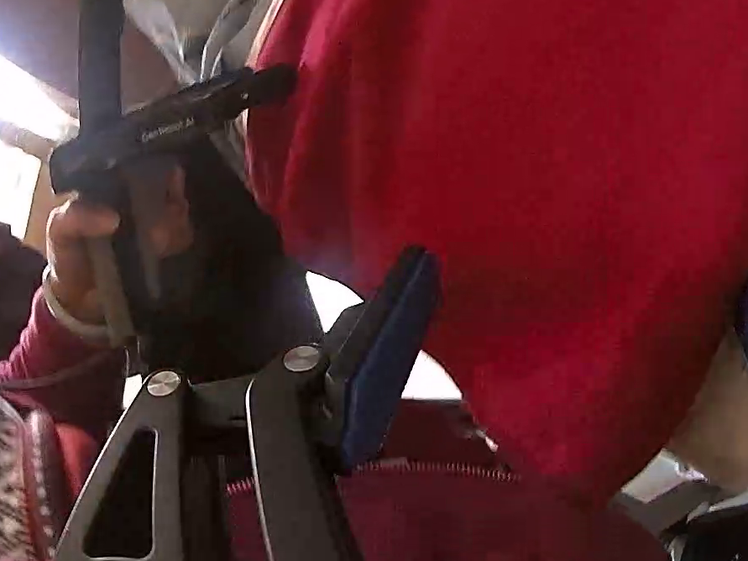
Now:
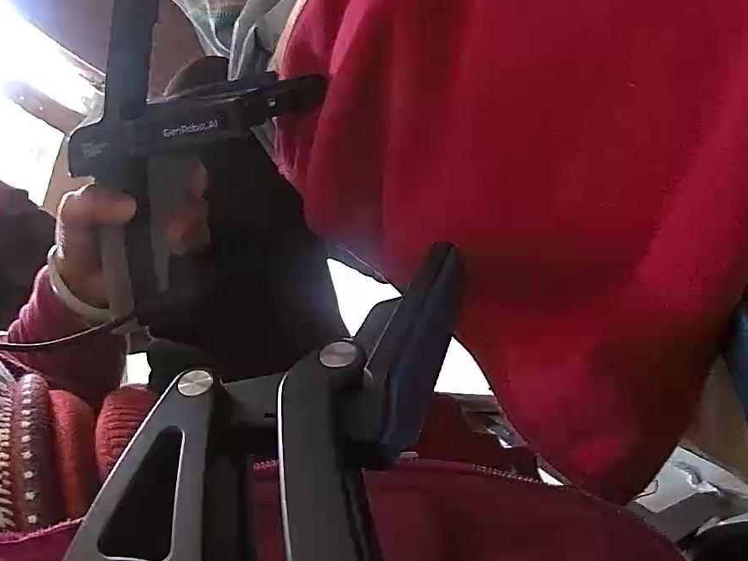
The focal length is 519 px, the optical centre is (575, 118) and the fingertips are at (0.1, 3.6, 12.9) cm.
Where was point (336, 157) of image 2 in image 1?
[305, 172]
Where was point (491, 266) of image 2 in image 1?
[465, 270]
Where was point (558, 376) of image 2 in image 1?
[535, 381]
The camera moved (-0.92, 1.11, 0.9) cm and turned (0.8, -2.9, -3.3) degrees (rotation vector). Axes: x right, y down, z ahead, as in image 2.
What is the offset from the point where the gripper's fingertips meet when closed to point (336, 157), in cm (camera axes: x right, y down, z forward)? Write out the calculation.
In image 1: (305, 172)
Lens distortion: too large to triangulate
Depth ≈ 20.7 cm
Right of the camera ≈ -10.4 cm
Down from the camera ≈ 1.7 cm
Offset = (right, down, depth) - fingertips = (-10.4, 1.7, 20.7) - (0.1, 3.6, 12.9) = (-10.5, -1.9, 7.8) cm
Between the fingers? no
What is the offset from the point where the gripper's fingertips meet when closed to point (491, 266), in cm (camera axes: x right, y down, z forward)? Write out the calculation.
In image 1: (465, 270)
Lens distortion: too large to triangulate
Depth ≈ 14.6 cm
Right of the camera ≈ -2.5 cm
Down from the camera ≈ 4.3 cm
Offset = (right, down, depth) - fingertips = (-2.5, 4.3, 14.6) - (0.1, 3.6, 12.9) = (-2.6, 0.7, 1.7) cm
Between the fingers? maybe
